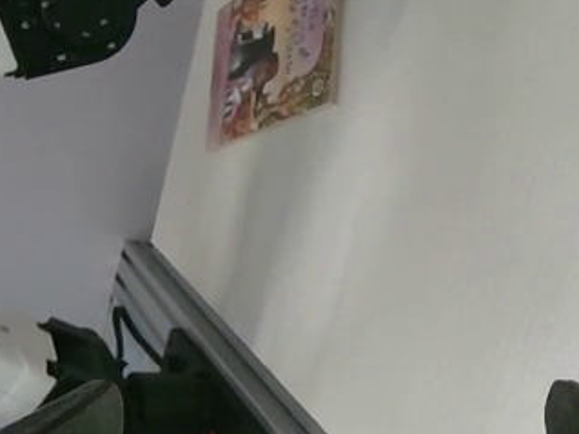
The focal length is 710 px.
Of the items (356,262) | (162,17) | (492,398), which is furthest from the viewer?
(162,17)

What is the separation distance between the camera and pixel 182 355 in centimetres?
61.3

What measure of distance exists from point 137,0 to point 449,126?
0.17 m

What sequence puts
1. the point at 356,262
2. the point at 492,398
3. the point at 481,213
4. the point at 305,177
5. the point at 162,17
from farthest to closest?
the point at 162,17, the point at 305,177, the point at 356,262, the point at 481,213, the point at 492,398

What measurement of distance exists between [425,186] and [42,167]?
51.3 centimetres

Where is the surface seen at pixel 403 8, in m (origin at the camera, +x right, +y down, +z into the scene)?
(0.069, -0.123, 0.434)

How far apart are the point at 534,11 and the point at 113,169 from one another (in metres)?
0.56

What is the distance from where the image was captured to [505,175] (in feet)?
1.11

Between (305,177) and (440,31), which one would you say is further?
(305,177)

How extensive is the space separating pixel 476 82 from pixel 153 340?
0.45 meters

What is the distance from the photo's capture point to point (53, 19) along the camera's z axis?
0.36 meters

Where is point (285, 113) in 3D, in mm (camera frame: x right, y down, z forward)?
(-2, -74, 535)

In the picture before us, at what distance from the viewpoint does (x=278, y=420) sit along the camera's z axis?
0.49 meters

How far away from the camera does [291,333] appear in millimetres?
492

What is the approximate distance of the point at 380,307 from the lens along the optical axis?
41.0cm

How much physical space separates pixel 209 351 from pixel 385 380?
0.22 metres

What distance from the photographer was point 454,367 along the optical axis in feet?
1.15

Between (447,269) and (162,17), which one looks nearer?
(447,269)

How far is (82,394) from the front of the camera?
0.13 meters

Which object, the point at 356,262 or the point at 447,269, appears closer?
the point at 447,269

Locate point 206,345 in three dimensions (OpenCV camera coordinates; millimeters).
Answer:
(-69, 107, 590)

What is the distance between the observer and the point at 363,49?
0.47 metres

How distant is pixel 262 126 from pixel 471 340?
0.921 ft
